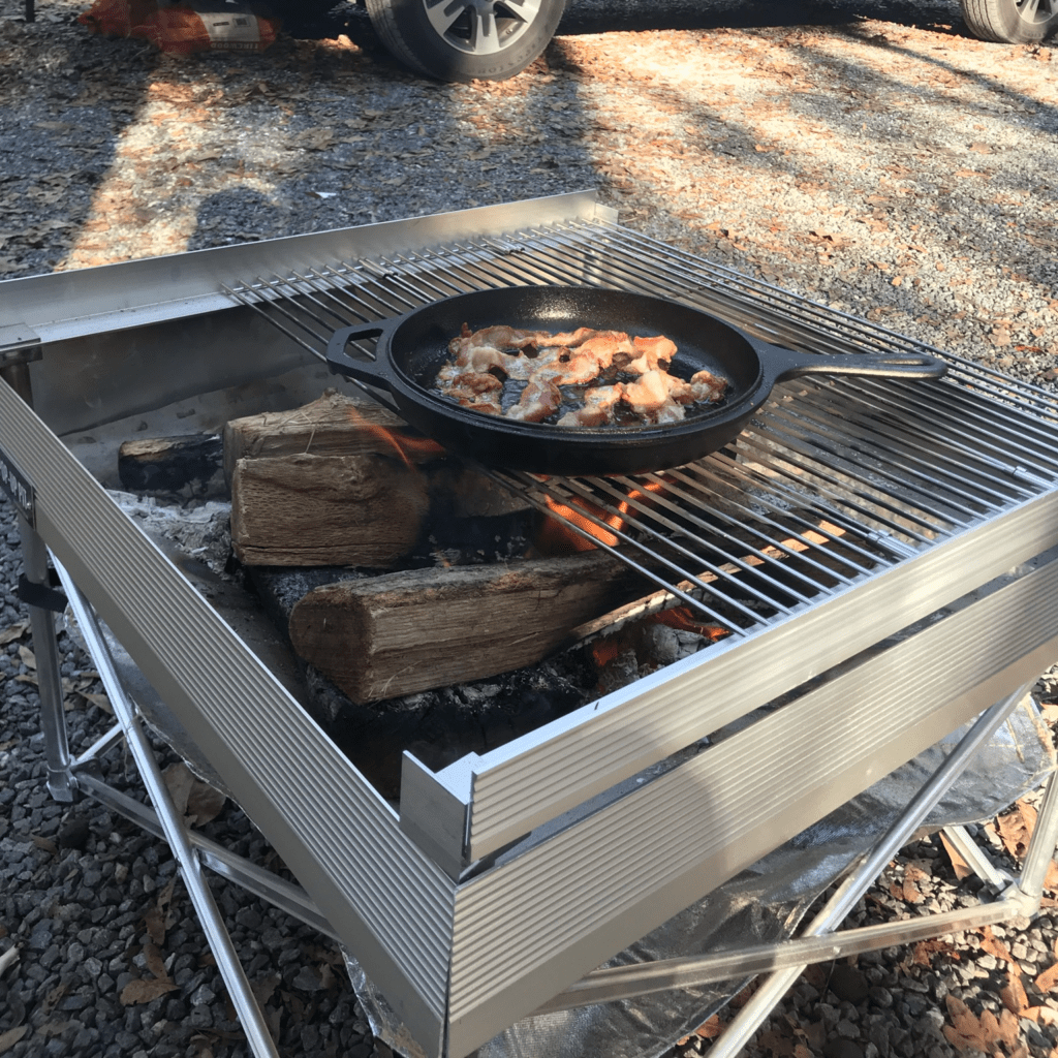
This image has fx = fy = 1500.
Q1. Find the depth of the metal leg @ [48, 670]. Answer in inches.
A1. 52.3 in.

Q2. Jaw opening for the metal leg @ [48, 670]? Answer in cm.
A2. 2.1 cm.

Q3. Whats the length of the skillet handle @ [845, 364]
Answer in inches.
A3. 5.3 in.

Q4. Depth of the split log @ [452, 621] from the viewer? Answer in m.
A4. 1.009 m.

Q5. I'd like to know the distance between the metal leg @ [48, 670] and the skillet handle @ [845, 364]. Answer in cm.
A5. 74.1 cm.

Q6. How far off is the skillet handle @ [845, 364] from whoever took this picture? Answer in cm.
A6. 107.6 cm.

